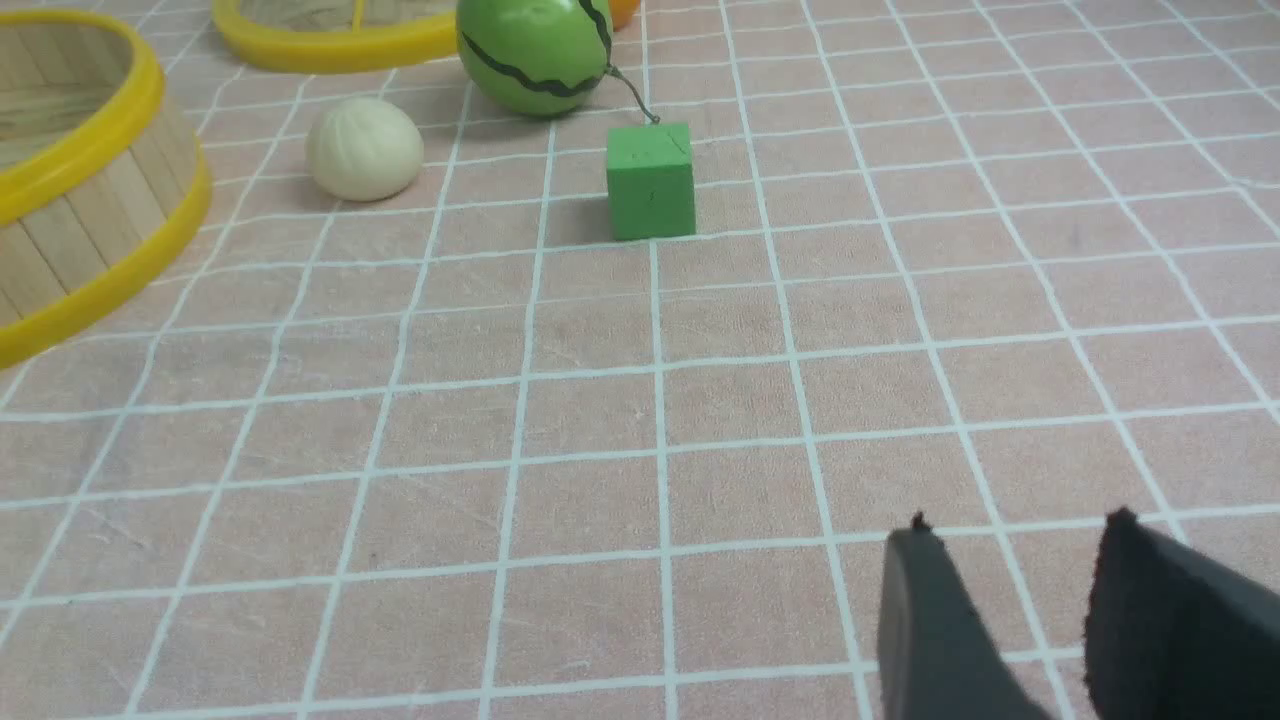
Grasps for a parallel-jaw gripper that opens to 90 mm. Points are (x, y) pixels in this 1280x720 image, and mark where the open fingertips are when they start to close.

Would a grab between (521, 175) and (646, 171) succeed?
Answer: No

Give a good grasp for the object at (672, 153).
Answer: [[590, 203], [717, 193]]

